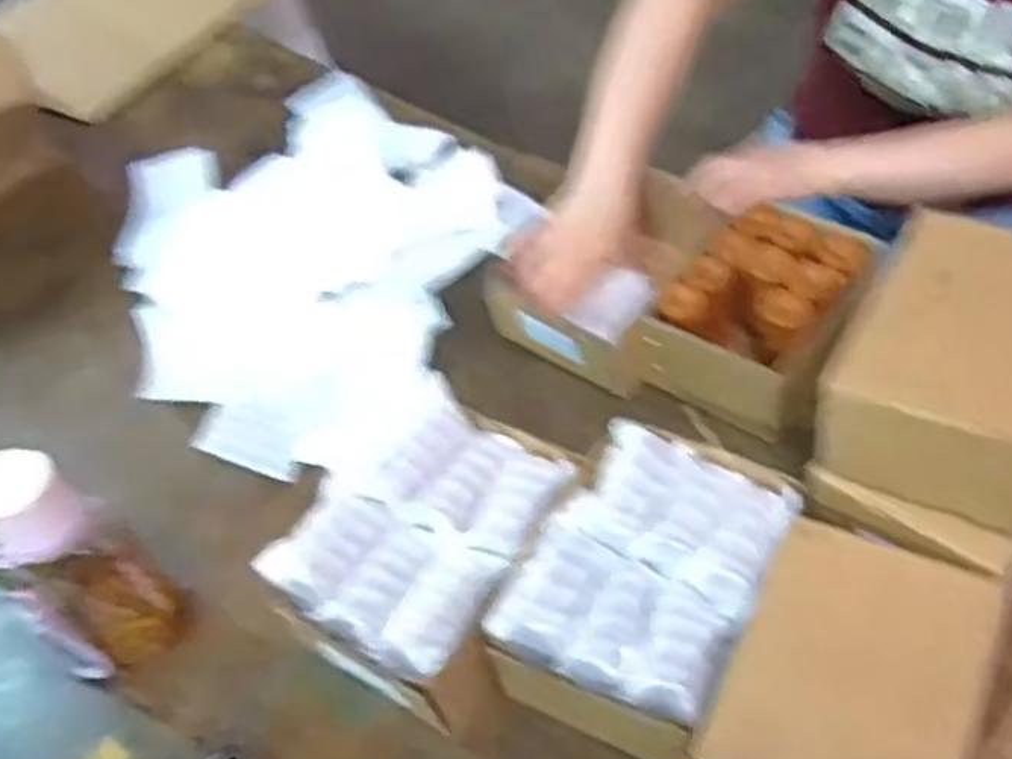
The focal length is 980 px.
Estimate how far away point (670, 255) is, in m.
0.837
